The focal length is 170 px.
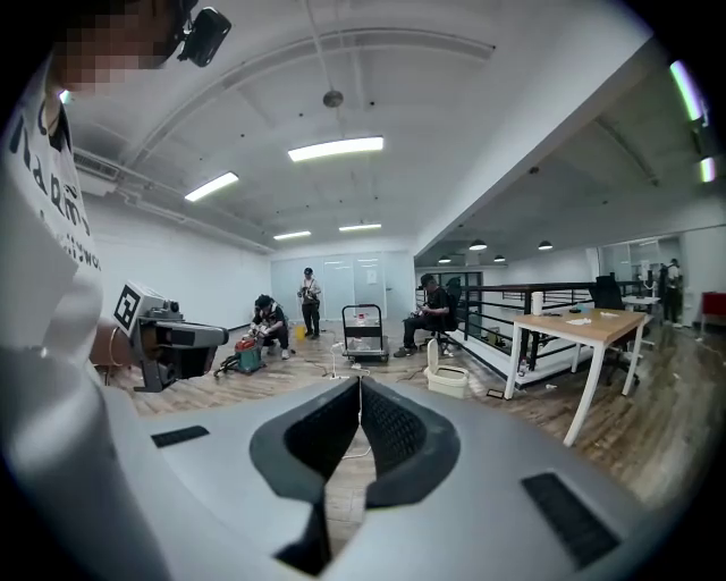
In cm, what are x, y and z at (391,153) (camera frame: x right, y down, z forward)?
(60.2, -281.1, 288.6)

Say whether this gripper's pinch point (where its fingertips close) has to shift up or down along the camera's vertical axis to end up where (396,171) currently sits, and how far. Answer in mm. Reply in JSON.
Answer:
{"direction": "up", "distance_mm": 2872}

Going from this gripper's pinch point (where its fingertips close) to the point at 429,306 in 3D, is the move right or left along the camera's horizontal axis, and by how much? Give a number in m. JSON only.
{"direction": "right", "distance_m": 1.078}

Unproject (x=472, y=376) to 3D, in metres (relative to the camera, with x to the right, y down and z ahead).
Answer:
(1.263, 0.954, 1.657)

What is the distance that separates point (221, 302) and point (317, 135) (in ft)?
15.130

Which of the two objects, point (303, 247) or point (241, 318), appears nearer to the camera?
point (241, 318)

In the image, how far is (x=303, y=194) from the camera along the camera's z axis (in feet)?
13.934

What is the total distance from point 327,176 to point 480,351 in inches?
182.41

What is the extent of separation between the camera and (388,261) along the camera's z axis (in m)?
5.920

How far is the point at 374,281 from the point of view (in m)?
5.961

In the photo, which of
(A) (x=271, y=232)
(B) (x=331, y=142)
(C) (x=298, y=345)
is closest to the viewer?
(B) (x=331, y=142)

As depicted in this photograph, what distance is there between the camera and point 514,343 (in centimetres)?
113.5

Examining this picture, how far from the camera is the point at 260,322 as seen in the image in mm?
2693

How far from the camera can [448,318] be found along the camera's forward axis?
2427 mm

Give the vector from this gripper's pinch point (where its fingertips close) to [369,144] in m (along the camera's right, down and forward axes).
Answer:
(0.097, -1.908, 1.649)

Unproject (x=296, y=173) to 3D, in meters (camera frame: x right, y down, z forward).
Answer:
(-1.482, -2.719, 3.295)

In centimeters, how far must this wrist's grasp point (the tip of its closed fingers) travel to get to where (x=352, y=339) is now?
233.7

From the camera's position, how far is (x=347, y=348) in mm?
2327

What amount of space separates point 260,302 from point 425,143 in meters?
4.100

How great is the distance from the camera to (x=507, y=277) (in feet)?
20.547

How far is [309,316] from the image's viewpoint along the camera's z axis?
3.954m

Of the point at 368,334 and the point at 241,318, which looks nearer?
the point at 368,334

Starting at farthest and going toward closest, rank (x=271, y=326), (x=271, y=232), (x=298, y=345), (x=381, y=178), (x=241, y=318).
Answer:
(x=271, y=232)
(x=241, y=318)
(x=381, y=178)
(x=298, y=345)
(x=271, y=326)

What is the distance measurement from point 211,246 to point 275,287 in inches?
110.02

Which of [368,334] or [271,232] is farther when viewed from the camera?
[271,232]

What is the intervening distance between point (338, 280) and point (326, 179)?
3.309 metres

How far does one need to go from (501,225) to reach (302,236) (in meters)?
7.430
